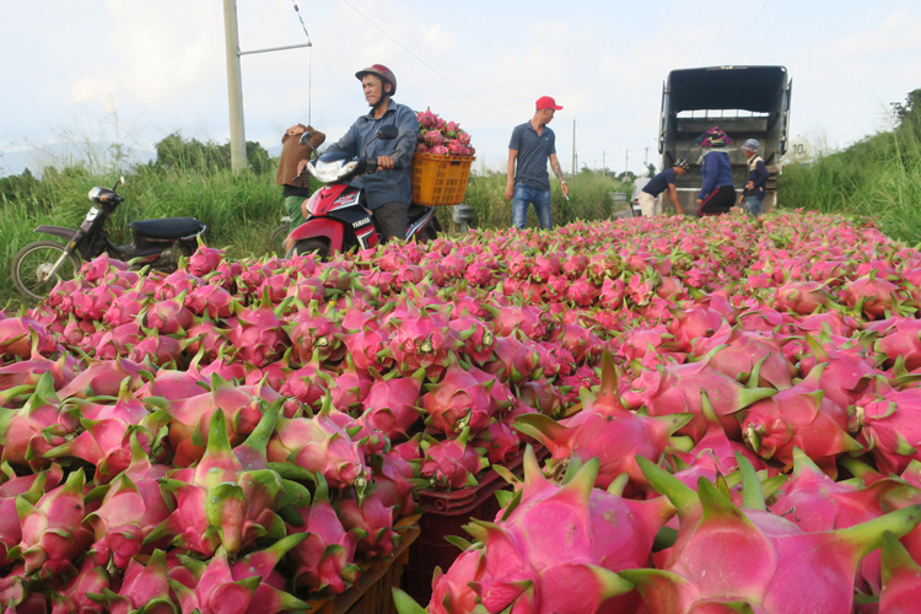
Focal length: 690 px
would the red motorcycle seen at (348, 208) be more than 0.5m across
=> Yes.
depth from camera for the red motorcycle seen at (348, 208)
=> 4946mm.
